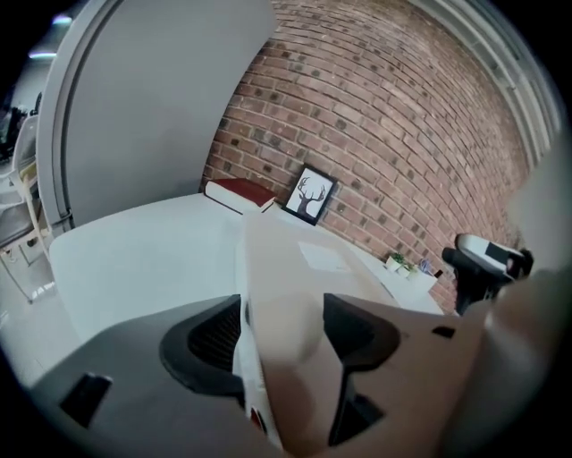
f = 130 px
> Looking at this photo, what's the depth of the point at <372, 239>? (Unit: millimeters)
About 567 millimeters.
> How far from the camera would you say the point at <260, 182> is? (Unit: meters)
0.563 meters.
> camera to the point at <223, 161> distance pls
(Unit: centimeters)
I'd estimate 55.3 centimeters.
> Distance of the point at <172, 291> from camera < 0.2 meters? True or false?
true
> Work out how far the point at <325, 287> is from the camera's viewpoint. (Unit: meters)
Looks like 0.122 meters.
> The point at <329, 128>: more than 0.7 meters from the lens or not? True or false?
false
